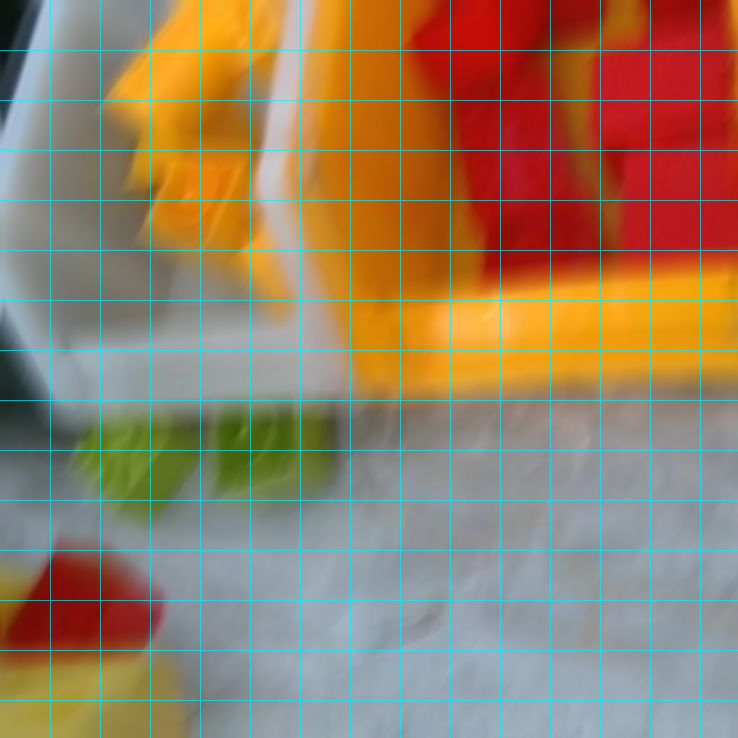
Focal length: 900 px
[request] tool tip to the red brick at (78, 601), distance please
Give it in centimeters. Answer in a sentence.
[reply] From the end effector fingertips to the red brick at (78, 601) it is 18.6 cm.
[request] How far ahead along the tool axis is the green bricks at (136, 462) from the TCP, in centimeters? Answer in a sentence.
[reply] Measured along the approach axis, the fingertips are short of the green bricks at (136, 462) by 18.5 cm.
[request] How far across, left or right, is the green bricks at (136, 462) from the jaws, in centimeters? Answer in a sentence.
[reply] For the fingers to line up with the green bricks at (136, 462), the hand should shift 10.9 cm left.
